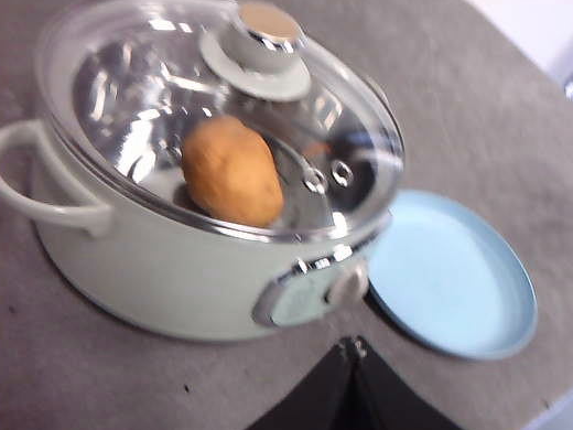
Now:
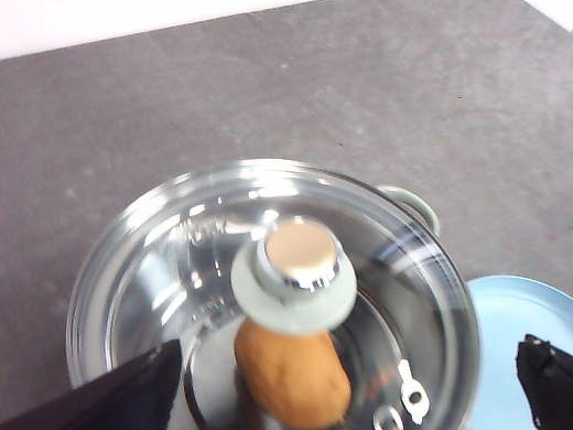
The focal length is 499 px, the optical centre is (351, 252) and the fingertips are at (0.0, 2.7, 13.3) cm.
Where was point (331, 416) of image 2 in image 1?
[262, 212]
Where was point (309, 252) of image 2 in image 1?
[276, 28]
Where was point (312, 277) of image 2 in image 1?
[274, 41]
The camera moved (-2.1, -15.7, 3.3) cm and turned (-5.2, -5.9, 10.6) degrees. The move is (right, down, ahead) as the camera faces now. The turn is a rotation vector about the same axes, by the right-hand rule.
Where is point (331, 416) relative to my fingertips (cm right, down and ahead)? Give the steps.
Match in image 1: (262, 212)
Lens distortion: small
Without the rotation = (262, 212) rotated by (5.2, 5.9, -10.6) degrees = (303, 179)
Parallax in y = 179 - 416 = -237 px
Pixels from centre = 179 - 252 = -73 px
Depth = (focal length × move down - pixels from centre × move ahead) / parallax = (499 × (-15.7) - (-73) × 3.3) / (-237) = (-7834.3 - (-240.9)) / (-237) = -7593.4 / (-237) = 32.0 cm
Right of the camera = (x - centre x) × depth / focal length = (331 - 351) × 32.0 / 499 = -1.3 cm
Down from the camera = (y - centre y) × depth / focal length = (416 - 252) × 32.0 / 499 = 10.5 cm
From the fingertips = (right, down, depth) - fingertips = (-1.3, 10.5, 32.0) - (0.0, 2.7, 13.3) = (-1.3, 7.8, 18.7) cm
Between the fingers? no
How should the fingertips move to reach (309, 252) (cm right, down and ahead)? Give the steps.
Match in image 1: (276, 28)
Lens distortion: small
Without the rotation = (276, 28) rotated by (5.2, 5.9, -10.6) degrees = (280, -11)
Parallax in y = -11 - 252 = -263 px
Pixels from centre = -11 - 252 = -263 px
Depth = (focal length × move down - pixels from centre × move ahead) / parallax = (499 × (-15.7) - (-263) × 3.3) / (-263) = (-7834.3 - (-867.9)) / (-263) = -6966.4 / (-263) = 26.5 cm
Right of the camera = (x - centre x) × depth / focal length = (309 - 351) × 26.5 / 499 = -2.2 cm
Down from the camera = (y - centre y) × depth / focal length = (252 - 252) × 26.5 / 499 = 0.0 cm
From the fingertips = (right, down, depth) - fingertips = (-2.2, 0.0, 26.5) - (0.0, 2.7, 13.3) = (-2.2, -2.7, 13.2) cm
Between the fingers? no
